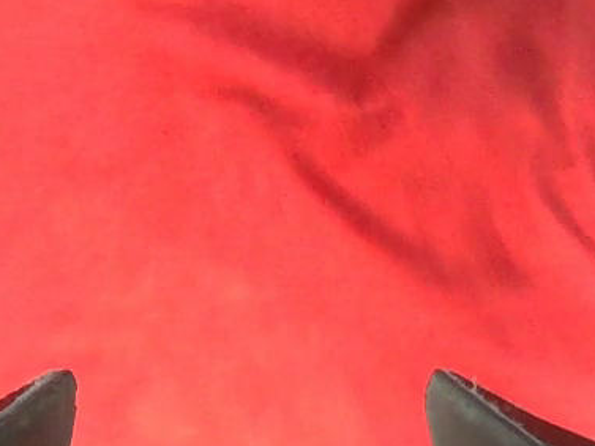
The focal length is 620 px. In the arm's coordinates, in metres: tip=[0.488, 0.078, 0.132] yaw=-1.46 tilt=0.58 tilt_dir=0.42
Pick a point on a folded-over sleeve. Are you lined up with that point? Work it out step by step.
Folded-over sleeve: at (250, 385)
Spot straight below the gripper: (307, 259)
Gap right in the picture ≈ -0.026 m
Gap up in the picture ≈ -0.063 m
Picture right, in the arm's axes = (cos(yaw), sin(yaw)) = (cos(-1.46), sin(-1.46)) = (0.111, -0.994)
Picture up, in the arm's axes = (-sin(yaw), cos(yaw)) = (0.994, 0.111)
Move = gap right · picture right + gap up · picture up = -0.026 · (0.111, -0.994) + (-0.063) · (0.994, 0.111) = (-0.066, 0.019) m
Target = tip + move = (0.488, 0.078) + (-0.066, 0.019) = (0.422, 0.097) m
Length of the move = √((-0.066)² + 0.019²) = 0.069 m
Lined up (within 0.02 m)? 0.069 ≥ 0.02, so no
